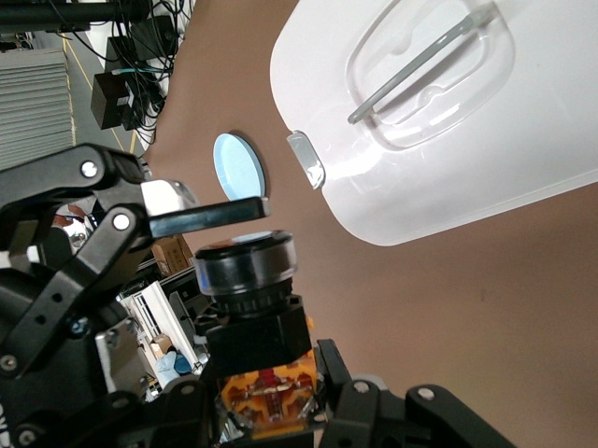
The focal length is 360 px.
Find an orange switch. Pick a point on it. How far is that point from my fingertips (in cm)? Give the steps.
Where the fingertips would meet: pixel (277, 357), depth ~ 16.4 cm
Orange switch: pixel (271, 394), depth ~ 11.7 cm
Ahead = object depth - fingertip depth = 11.7 - 16.4 = -4.7 cm
Right of the fingertips ~ 0.1 cm
Down from the fingertips ~ -0.5 cm
Total distance = sqrt(ahead**2 + right**2 + down**2) = sqrt((-4.7)**2 + 0.1**2 + (-0.5)**2) = 4.7 cm
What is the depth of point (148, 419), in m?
0.108
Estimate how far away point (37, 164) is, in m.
0.151
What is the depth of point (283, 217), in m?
0.764
